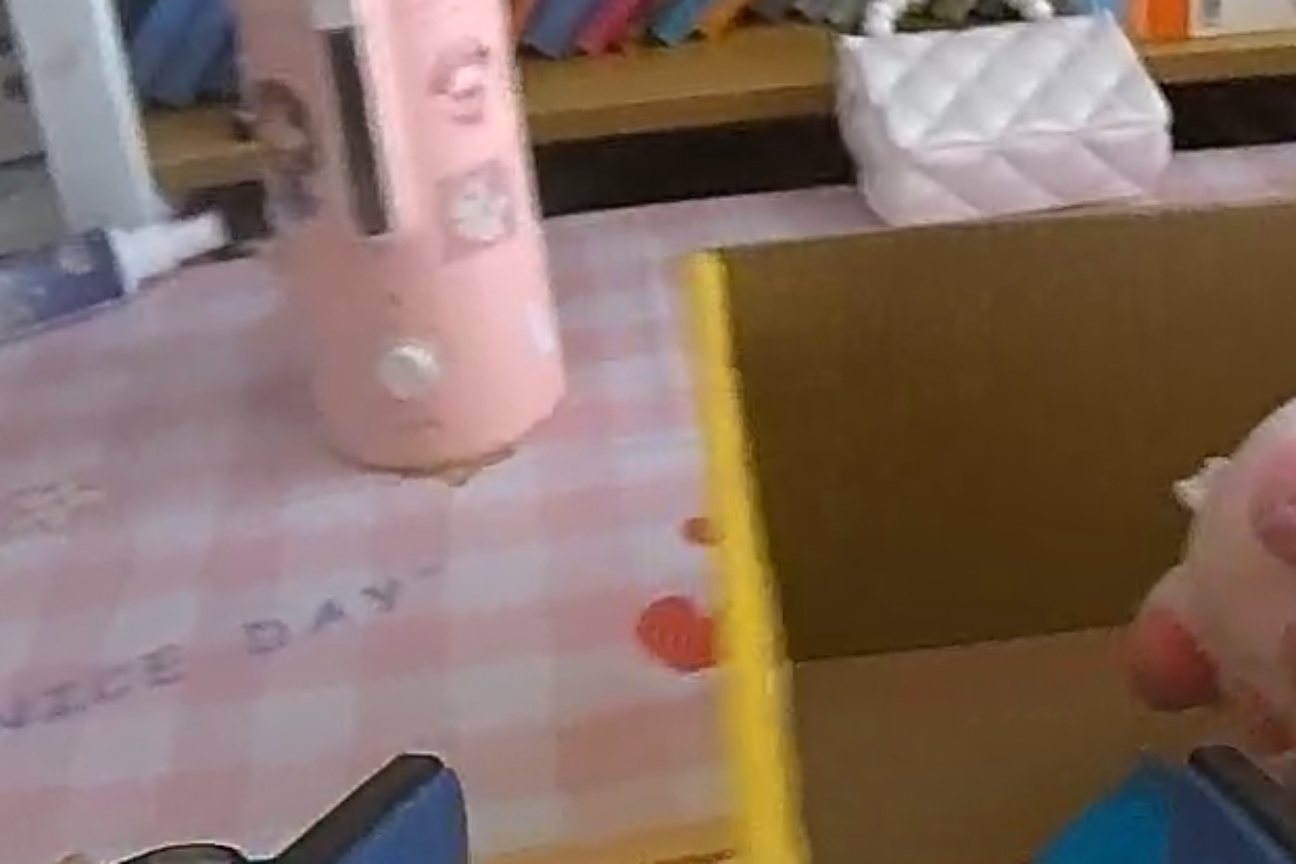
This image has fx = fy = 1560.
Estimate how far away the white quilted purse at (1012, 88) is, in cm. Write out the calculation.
True size ~ 13.0 cm
Opposite edges: (834, 103), (1153, 78)
Size in the image = sqrt((1153 - 834)**2 + (103 - 78)**2) = 320 px
Depth = focal length * true size / size in the image = 1560 * 13.0 / 320 = 63.4 cm
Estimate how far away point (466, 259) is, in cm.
45.9
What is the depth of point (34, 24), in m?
0.58
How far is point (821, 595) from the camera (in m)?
0.38
